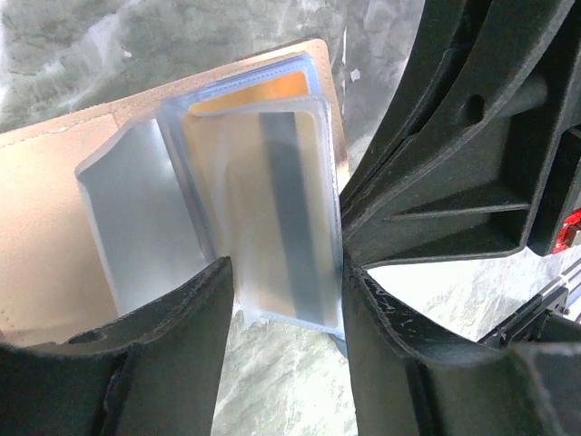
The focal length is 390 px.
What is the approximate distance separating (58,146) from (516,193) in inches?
6.05

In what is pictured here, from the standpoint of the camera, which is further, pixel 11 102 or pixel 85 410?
pixel 11 102

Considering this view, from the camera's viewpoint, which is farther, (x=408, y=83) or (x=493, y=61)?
(x=408, y=83)

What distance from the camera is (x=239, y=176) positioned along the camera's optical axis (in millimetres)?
137

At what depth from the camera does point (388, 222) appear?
138 millimetres

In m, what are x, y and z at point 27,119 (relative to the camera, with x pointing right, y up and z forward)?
(-0.081, 0.030, 0.123)

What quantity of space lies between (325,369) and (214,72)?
0.19 m

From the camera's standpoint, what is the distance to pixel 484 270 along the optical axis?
1.197ft

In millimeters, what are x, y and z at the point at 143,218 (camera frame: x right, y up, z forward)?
(-55, 0, 150)

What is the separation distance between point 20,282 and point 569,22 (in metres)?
0.18

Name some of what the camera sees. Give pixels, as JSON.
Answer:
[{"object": "raised clear sleeve", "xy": [281, 210]}]

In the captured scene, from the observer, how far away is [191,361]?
92 millimetres

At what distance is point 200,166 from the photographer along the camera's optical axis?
0.15 m

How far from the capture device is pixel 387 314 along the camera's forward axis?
9.0 centimetres

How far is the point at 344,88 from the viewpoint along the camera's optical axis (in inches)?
7.90

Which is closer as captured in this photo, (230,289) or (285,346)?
(230,289)

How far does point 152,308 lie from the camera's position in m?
0.10

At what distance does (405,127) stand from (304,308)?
7.6cm
